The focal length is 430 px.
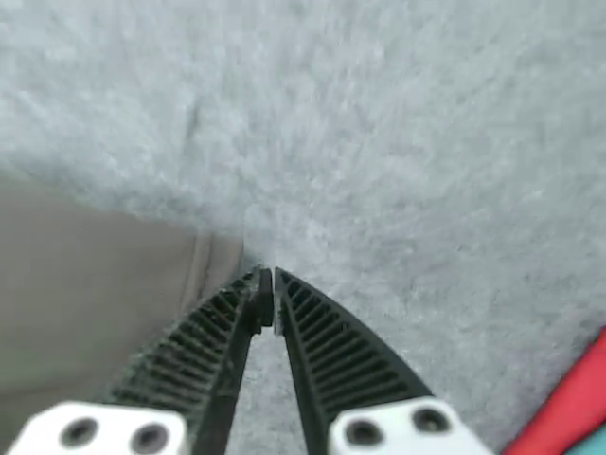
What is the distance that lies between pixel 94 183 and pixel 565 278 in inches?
7.73

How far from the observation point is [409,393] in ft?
0.28

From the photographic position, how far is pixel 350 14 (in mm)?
163

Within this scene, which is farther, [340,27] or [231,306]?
[340,27]

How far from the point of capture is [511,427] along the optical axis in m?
0.19

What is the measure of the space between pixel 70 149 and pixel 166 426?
0.428 feet

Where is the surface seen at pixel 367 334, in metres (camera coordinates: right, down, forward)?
(0.016, 0.026, 0.101)

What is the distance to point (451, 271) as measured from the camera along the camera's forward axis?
17.9cm

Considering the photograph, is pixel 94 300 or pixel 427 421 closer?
pixel 427 421

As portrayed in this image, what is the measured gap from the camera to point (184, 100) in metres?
0.17

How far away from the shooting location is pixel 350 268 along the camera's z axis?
0.582ft

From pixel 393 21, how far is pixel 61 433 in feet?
0.54

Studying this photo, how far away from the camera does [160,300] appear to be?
6.80 inches

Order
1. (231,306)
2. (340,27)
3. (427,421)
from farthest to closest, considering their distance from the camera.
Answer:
(340,27) → (231,306) → (427,421)

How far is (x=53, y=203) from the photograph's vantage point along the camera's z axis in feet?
0.55

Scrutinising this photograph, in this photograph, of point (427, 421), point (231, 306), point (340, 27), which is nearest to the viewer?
point (427, 421)

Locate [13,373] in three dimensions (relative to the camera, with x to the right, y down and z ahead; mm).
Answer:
(-109, 58, 165)

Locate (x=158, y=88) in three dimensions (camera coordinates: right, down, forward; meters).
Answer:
(-0.053, -0.051, 0.165)

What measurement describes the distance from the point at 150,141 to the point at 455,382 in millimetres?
161

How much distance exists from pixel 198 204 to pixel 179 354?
8.7cm

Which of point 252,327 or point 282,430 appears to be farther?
point 282,430

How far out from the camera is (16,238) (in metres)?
0.17

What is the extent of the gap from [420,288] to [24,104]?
0.564 feet
